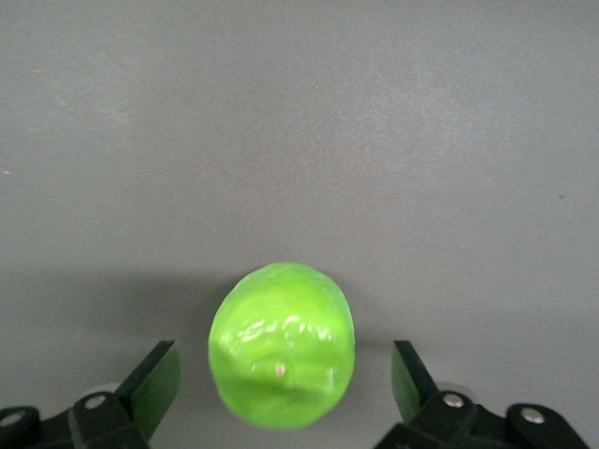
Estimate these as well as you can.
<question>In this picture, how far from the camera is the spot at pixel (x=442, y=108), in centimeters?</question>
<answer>21.9 cm</answer>
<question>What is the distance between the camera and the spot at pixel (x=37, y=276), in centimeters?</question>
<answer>21.6 cm</answer>
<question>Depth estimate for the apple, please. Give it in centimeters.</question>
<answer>14.7 cm</answer>
